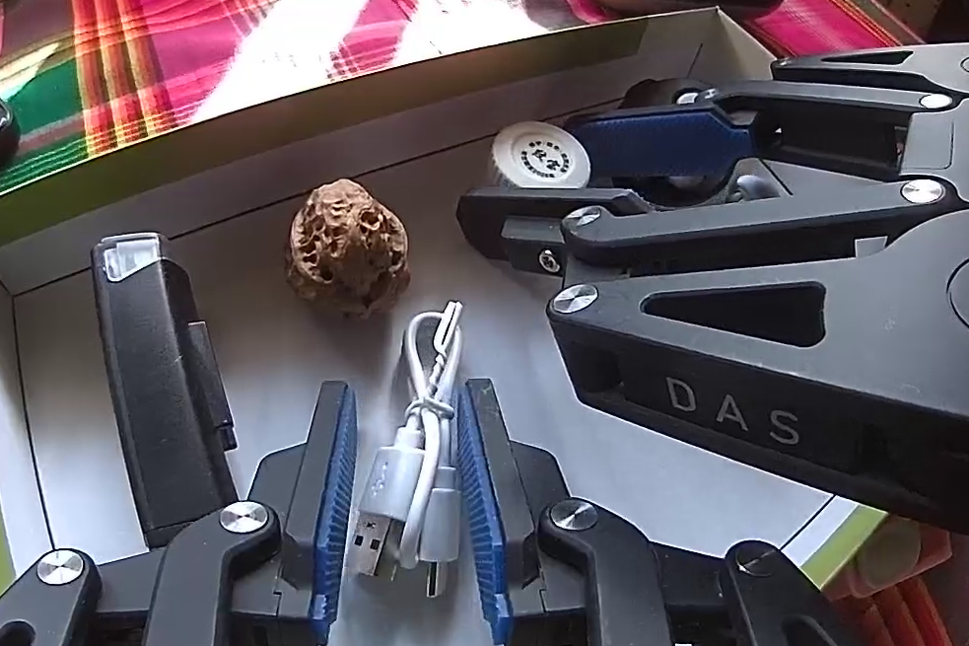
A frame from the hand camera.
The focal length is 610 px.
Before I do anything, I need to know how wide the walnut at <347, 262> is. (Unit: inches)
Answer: 1.0 in.
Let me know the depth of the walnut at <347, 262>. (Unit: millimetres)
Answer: 121 mm.
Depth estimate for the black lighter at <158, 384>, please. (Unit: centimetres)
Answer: 10.2 cm.
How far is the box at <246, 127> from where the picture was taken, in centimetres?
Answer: 13.6 cm.
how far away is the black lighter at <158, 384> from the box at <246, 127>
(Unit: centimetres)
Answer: 6.3 cm.
